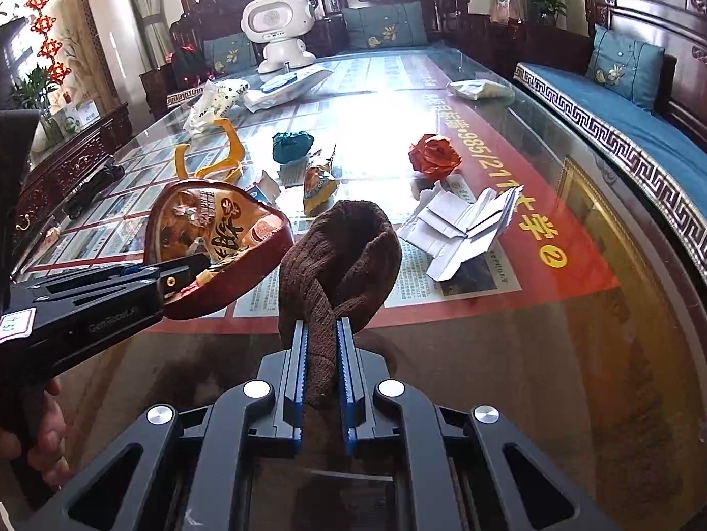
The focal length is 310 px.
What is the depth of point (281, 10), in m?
0.817
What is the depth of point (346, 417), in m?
0.072
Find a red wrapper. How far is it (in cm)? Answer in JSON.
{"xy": [434, 156], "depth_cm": 27.1}
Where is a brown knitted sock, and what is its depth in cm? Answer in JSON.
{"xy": [343, 266], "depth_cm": 13.4}
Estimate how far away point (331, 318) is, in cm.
11.5
